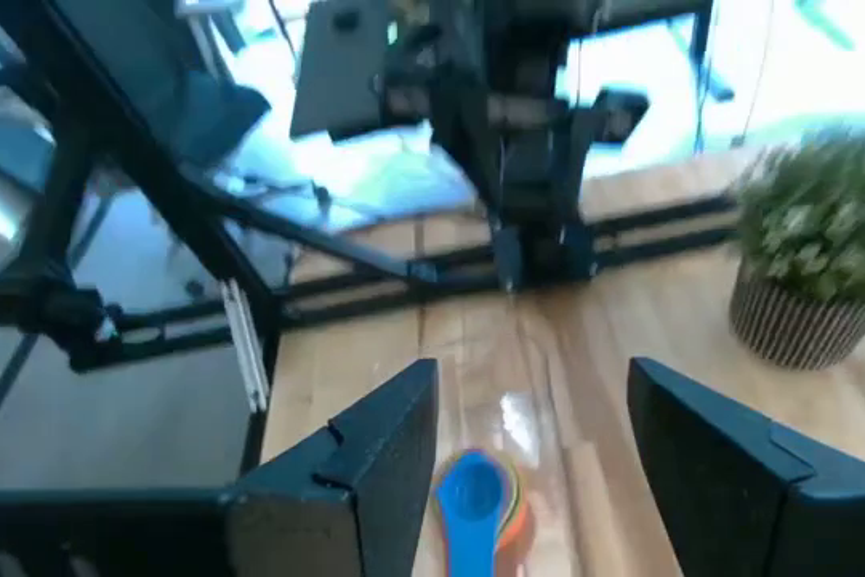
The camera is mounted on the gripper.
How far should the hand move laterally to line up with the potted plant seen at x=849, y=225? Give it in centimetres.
26.2 centimetres to the right
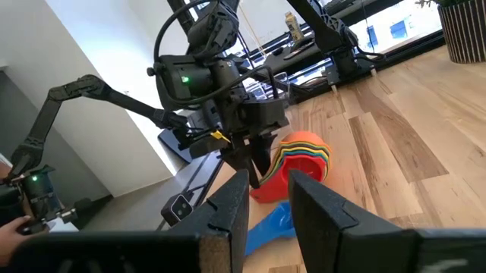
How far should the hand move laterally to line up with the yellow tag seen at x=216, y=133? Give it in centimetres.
5.3 centimetres to the left
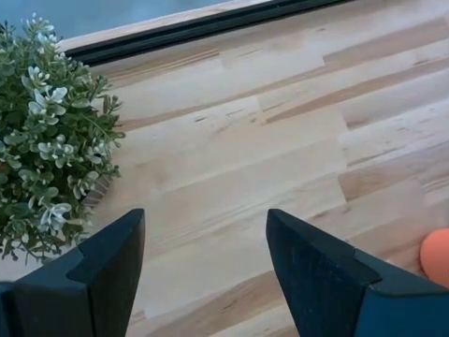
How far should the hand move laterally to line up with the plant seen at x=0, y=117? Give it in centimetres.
10.8 centimetres to the left
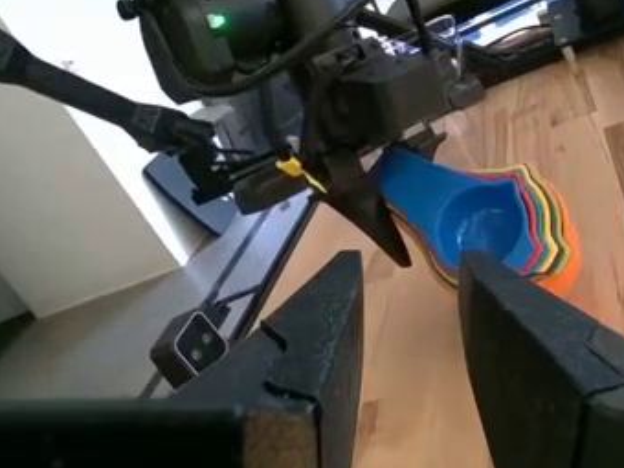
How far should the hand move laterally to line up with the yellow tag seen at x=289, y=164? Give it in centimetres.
5.4 centimetres to the left
